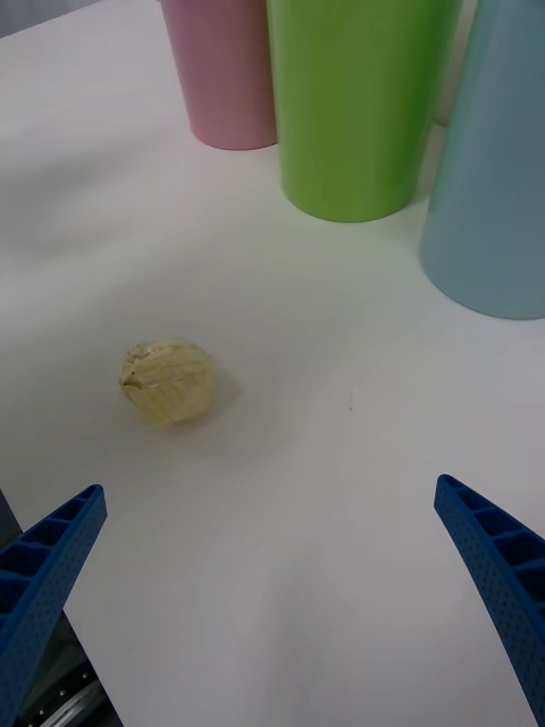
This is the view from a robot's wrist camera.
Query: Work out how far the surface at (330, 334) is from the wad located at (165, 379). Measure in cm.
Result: 15.0 centimeters
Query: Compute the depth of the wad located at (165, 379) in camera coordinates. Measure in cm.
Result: 30.3 centimeters
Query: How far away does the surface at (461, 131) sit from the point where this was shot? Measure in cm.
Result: 29.9 centimeters
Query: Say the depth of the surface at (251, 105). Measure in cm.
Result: 49.6 centimeters
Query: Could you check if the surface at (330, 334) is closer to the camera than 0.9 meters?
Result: yes
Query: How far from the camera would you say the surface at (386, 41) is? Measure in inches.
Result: 12.4 inches
